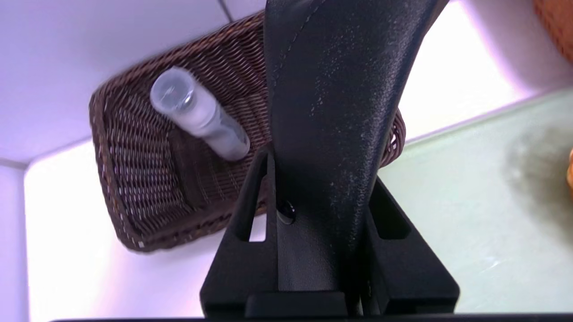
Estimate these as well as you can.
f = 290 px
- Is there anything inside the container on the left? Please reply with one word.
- Yes
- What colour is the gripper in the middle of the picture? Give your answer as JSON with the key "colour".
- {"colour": "black"}
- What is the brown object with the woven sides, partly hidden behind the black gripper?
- It is a wicker-style basket.
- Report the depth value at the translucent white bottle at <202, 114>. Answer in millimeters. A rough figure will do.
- 257 mm.
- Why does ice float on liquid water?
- Ice floats because water expands as it freezes, making ice less dense than liquid water.
